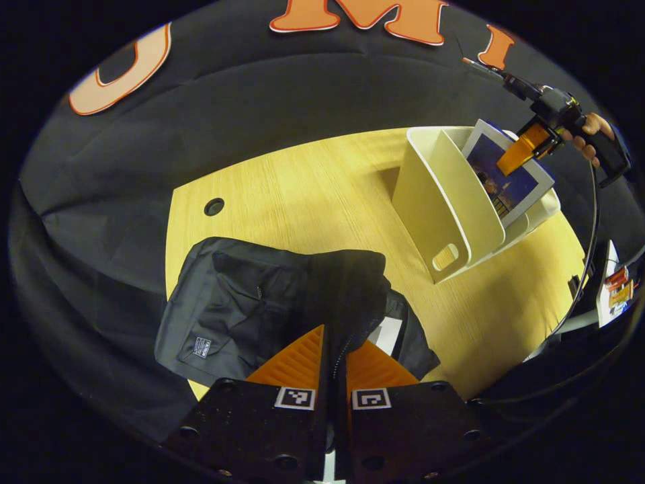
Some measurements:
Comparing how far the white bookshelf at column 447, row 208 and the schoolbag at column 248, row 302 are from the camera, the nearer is the white bookshelf.
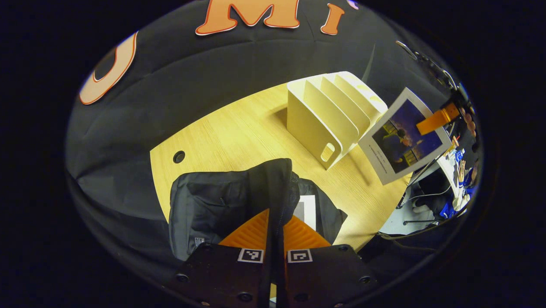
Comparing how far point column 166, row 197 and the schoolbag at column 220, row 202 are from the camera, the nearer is the schoolbag at column 220, row 202.
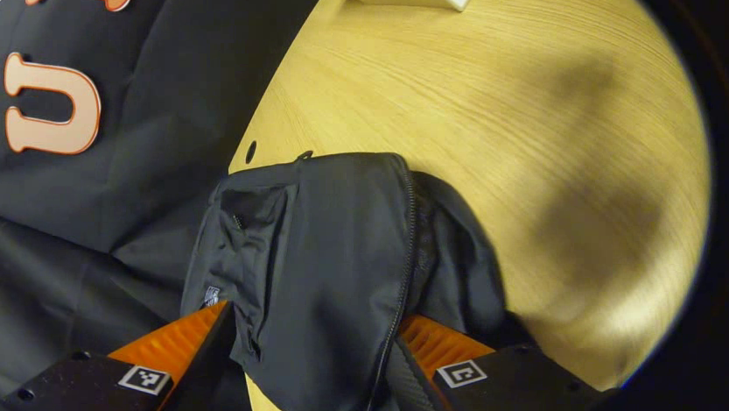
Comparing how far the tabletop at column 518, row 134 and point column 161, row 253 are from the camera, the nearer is the tabletop at column 518, row 134.
